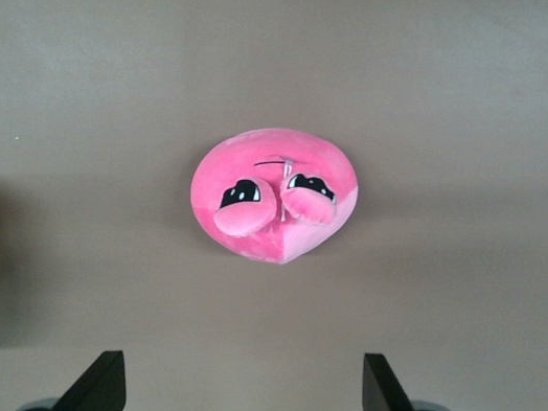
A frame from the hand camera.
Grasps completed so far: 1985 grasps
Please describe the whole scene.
A pink plush item with a cartoon face lies on a plain, grayish surface. Dark gripper fingers reach in from the bottom edge, and nothing else is on the surface.
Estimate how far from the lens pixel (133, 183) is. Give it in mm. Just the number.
542
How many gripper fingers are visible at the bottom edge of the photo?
Two
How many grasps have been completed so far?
1985 grasps
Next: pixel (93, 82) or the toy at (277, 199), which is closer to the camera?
toy at (277, 199)
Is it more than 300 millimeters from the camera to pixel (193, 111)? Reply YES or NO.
YES
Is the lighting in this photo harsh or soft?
Soft, with faint shadows
